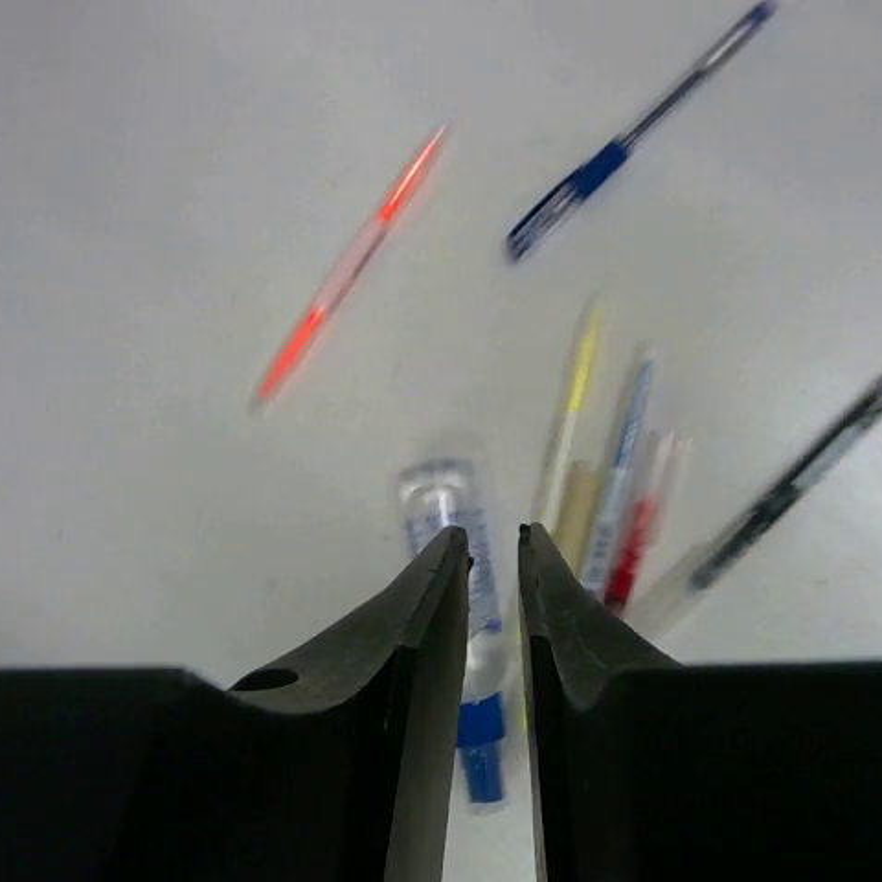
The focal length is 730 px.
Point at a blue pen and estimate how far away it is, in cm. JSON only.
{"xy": [579, 184], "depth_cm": 30.1}
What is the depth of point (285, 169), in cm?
33.3
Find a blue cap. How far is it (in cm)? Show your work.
Position in the image: (482, 717)
Edge pixels: (479, 702), (479, 802)
Apparent span = 802 - 702 = 100 px
Real span ~ 3.8 cm
Depth = focal length * real span / apparent span = 730 * 3.8 / 100 = 27.7 cm
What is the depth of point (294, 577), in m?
0.308
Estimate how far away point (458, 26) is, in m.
0.324
